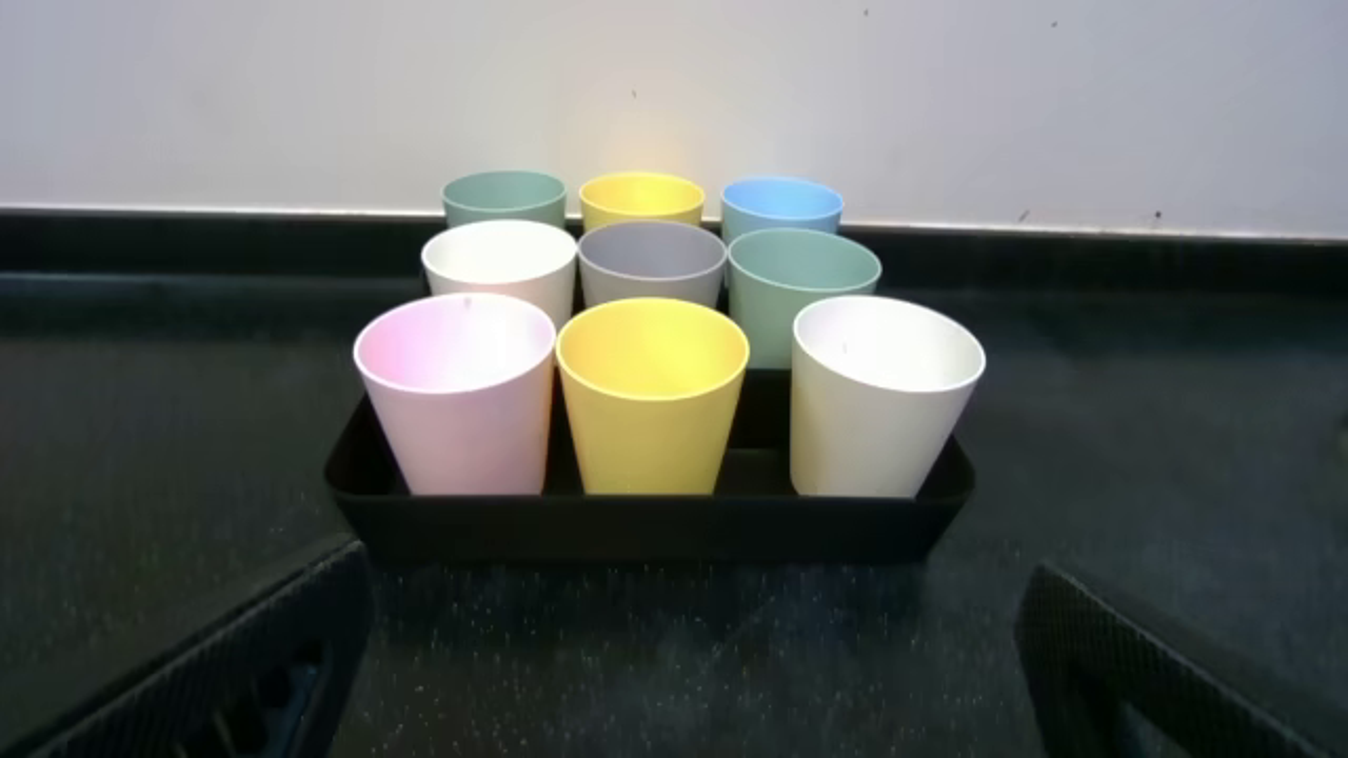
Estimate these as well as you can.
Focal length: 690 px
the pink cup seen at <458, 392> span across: 0.06 m
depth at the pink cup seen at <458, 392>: 0.23 m
